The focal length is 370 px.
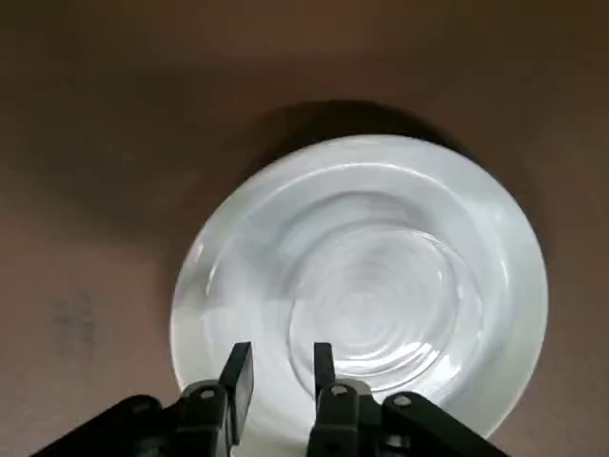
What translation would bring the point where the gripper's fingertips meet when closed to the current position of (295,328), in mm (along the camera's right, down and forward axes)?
(3, -5, 31)

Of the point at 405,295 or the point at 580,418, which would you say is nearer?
the point at 405,295

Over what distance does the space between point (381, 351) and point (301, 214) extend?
8.7cm

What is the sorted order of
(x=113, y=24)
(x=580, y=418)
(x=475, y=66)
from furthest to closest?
1. (x=580, y=418)
2. (x=475, y=66)
3. (x=113, y=24)

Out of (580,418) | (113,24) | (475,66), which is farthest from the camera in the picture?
(580,418)

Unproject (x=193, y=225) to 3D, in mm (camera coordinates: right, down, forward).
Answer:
(-52, -2, 172)

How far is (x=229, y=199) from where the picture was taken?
153 mm

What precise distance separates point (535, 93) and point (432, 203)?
76mm

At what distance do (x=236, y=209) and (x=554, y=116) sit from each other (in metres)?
0.17

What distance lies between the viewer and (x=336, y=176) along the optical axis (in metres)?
0.17

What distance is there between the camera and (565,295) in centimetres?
20.7

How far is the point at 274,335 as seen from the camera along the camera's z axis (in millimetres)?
185

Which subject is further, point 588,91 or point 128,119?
point 588,91

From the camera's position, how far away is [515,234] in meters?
0.18

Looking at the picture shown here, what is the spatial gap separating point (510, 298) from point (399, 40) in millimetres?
141

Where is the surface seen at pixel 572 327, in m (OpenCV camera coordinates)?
(0.155, 0.056, 0.212)

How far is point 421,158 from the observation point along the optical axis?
165 mm

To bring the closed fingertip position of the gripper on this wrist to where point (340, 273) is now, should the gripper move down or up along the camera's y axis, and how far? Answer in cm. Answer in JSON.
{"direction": "up", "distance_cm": 3.3}

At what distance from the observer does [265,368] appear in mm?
188

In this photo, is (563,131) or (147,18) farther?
(563,131)

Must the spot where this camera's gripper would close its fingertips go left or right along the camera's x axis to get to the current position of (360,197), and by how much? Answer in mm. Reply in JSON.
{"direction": "right", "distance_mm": 34}

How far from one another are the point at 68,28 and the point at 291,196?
0.376 ft

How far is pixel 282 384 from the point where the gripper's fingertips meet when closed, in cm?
4.4

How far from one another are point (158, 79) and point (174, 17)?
2.6cm

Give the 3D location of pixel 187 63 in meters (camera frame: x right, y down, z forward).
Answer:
(-0.051, -0.072, 0.159)

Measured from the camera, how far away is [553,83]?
18.2 cm

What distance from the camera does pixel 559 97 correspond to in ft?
0.60
